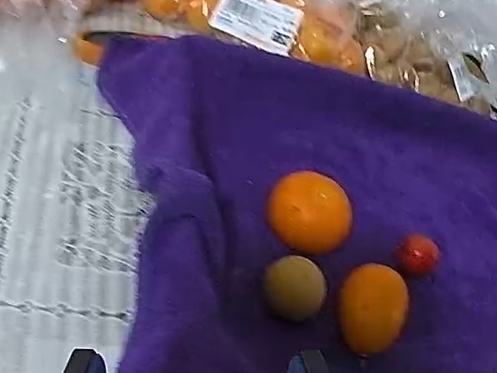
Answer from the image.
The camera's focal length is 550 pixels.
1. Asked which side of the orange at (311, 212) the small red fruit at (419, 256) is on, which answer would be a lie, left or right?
Left.
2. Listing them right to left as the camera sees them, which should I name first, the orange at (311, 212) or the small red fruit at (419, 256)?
The small red fruit.
